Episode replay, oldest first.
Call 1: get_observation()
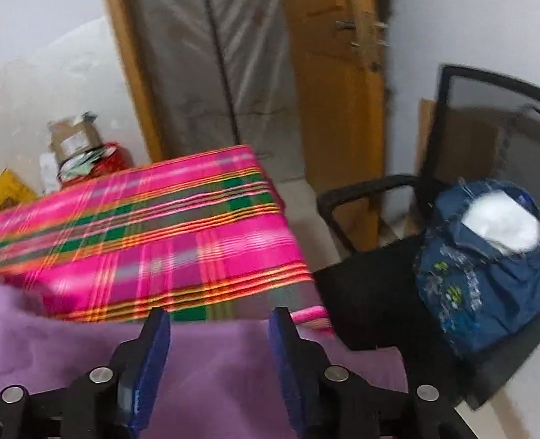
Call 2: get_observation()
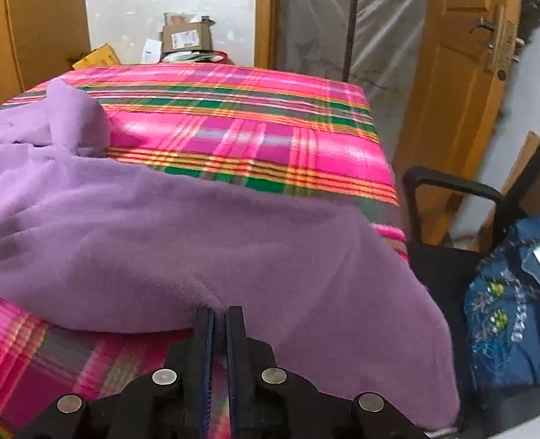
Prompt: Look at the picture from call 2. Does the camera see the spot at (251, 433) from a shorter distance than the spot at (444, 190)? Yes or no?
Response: Yes

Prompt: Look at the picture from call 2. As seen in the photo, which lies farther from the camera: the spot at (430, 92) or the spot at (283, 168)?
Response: The spot at (430, 92)

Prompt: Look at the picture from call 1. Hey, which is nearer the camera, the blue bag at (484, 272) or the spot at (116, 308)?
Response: The spot at (116, 308)

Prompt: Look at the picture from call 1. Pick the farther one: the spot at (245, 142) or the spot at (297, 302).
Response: The spot at (245, 142)

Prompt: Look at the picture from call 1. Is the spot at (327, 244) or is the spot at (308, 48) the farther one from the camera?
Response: The spot at (327, 244)

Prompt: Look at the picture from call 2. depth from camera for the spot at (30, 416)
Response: Approximately 10.0 centimeters

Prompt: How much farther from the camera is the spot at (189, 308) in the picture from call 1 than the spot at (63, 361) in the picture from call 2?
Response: 15.9 centimeters

